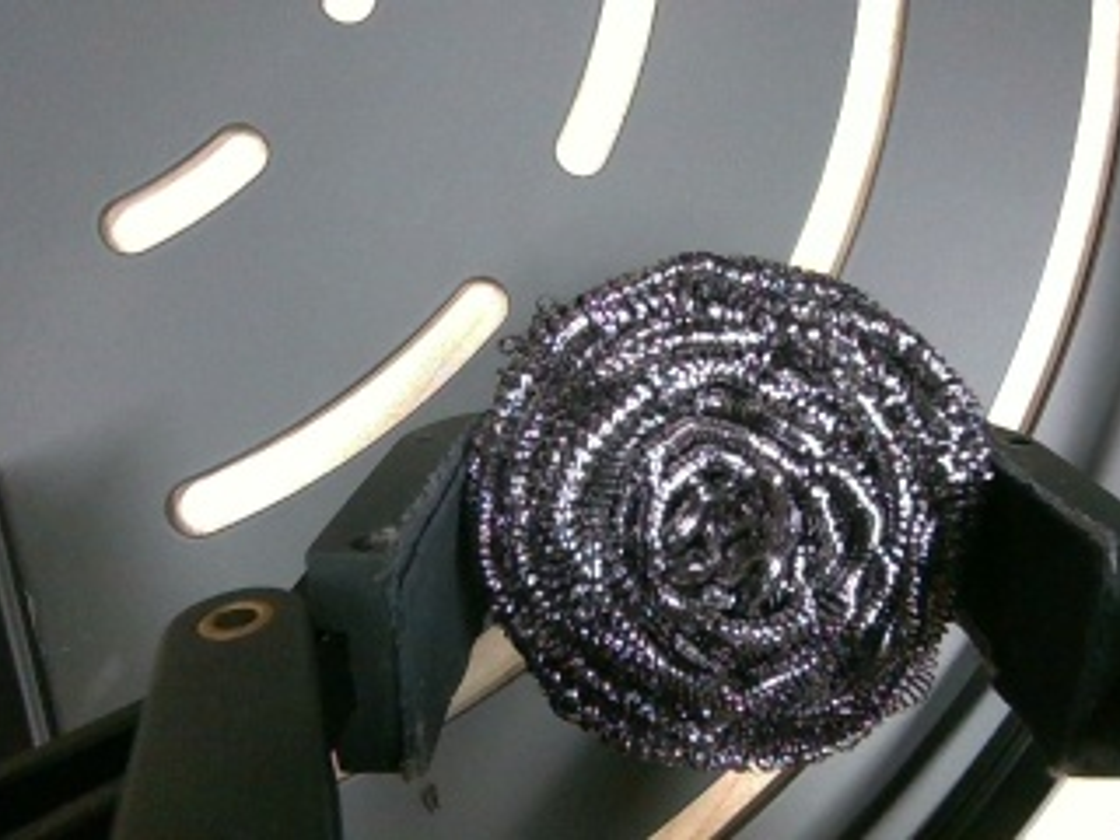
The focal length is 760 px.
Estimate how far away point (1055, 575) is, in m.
0.074
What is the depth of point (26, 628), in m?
0.105
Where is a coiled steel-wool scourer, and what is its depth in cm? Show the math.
Location: (729, 467)
Opposite edges: (650, 759), (782, 268)
Span in the image = √((782 - 650)² + (759 - 268)²) = 508 px
Physical span ≈ 5.4 cm
Depth = focal length · physical span / span in the image = 760 · 5.4 / 508 = 8.1 cm
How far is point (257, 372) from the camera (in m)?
0.111
